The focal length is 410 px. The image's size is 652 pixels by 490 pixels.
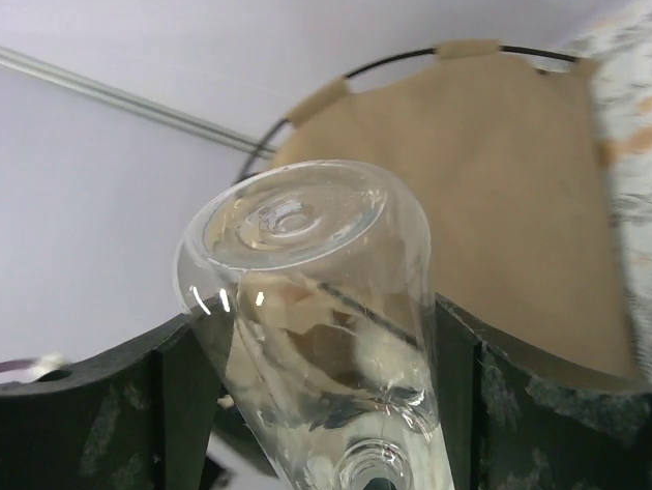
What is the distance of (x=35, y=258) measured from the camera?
0.759 metres

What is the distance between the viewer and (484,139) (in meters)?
0.404

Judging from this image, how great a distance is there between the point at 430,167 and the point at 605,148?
204mm

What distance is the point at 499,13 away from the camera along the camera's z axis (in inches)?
19.97

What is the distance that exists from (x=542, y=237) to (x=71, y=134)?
0.869 meters

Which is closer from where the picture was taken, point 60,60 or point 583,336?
point 583,336

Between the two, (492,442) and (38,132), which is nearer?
(492,442)

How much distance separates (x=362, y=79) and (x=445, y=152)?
0.330 m

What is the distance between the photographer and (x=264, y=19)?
0.584 m

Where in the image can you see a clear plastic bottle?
(325, 338)

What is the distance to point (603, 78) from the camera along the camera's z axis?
0.457 meters

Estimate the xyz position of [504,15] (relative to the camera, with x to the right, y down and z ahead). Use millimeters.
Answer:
(225, -290, 508)

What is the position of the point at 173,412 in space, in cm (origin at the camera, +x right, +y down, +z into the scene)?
(-3.5, 3.9, 9.3)

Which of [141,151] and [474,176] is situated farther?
[141,151]

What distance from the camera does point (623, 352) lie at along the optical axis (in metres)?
0.341

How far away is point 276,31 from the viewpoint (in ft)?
1.983

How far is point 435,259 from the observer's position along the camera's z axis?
36.5 centimetres

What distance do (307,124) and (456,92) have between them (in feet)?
0.507
